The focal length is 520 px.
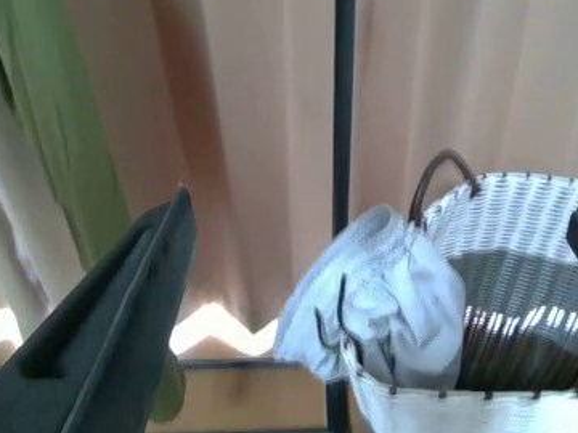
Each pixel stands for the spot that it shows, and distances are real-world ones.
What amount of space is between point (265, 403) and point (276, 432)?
0.068 metres

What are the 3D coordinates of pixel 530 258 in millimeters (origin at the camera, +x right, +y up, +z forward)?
(414, -73, 844)

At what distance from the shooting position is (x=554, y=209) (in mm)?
774

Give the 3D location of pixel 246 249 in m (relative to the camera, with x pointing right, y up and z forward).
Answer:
(-0.081, -0.066, 1.043)

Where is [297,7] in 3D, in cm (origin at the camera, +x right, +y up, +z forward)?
(1.5, 29.9, 75.6)

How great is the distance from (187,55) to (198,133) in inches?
5.15

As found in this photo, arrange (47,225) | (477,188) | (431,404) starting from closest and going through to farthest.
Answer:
(431,404) < (477,188) < (47,225)

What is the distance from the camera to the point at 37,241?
996 mm

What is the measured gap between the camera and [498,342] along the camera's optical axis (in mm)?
929

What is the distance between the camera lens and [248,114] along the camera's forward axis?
0.862 metres

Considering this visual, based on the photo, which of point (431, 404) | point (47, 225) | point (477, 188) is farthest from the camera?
point (47, 225)

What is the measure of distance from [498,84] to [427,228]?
0.326m

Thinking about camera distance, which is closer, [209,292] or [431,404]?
[431,404]

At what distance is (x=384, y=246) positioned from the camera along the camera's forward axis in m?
0.566

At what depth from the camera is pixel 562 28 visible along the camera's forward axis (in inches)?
31.49

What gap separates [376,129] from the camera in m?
0.877

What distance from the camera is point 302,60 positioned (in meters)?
0.803

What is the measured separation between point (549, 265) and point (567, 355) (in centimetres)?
16.3

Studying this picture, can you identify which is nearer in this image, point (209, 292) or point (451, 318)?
point (451, 318)

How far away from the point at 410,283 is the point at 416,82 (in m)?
0.399

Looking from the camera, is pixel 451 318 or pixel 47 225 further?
pixel 47 225

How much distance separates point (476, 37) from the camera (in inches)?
31.30

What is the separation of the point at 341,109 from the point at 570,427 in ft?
1.671
